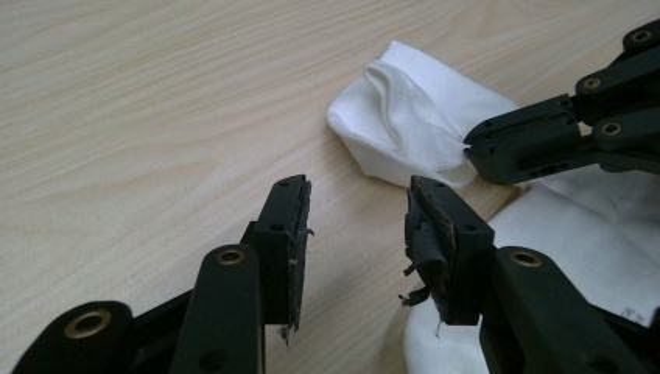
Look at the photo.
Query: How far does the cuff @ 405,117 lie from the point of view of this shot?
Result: 15.5 centimetres
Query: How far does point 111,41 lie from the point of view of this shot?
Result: 18.9 centimetres
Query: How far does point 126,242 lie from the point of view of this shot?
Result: 13.1 centimetres
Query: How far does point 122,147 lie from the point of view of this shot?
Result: 15.4 centimetres
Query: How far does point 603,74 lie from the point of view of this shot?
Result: 12.4 centimetres
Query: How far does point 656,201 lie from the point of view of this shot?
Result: 16.9 centimetres
